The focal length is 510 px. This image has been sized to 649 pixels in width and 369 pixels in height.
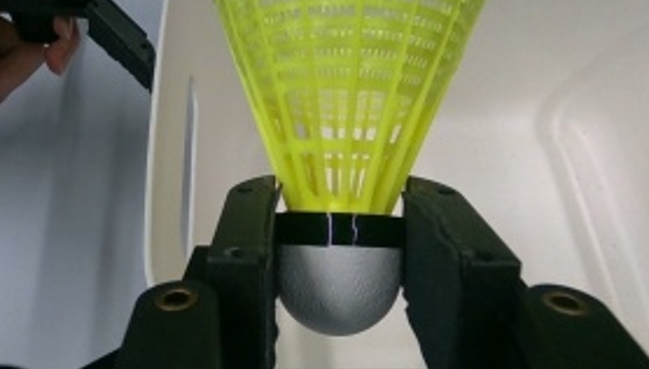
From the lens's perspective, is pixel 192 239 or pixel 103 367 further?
pixel 192 239

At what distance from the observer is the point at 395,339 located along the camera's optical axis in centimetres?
27.6

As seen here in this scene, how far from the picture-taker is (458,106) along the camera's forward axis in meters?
0.333

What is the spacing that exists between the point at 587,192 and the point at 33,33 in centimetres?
32.4

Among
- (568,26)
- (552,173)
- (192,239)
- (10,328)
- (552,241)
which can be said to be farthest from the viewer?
(552,173)

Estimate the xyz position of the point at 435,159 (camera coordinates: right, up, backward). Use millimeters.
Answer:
(70, 16, -327)

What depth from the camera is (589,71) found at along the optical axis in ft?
1.026

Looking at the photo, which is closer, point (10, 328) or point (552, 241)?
point (10, 328)

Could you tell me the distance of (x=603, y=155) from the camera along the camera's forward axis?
324mm

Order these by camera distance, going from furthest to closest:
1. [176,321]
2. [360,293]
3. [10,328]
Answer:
[10,328], [360,293], [176,321]

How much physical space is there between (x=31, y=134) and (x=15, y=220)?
6.1 cm

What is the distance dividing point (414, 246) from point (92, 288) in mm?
242

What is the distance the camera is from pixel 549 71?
12.45 inches

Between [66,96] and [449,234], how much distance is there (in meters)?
0.324

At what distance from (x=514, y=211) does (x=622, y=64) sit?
10.2 centimetres

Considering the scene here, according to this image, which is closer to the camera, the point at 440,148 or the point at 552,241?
the point at 552,241

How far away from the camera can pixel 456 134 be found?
0.337 metres

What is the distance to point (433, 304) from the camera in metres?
0.082

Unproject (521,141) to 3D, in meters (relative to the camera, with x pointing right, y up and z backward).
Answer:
(0.127, 0.028, -0.339)

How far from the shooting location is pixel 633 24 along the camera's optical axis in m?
0.283

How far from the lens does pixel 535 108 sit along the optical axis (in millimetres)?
340

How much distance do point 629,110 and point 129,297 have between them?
12.00 inches

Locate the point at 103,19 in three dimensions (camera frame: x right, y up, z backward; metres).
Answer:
(-0.093, 0.069, -0.206)
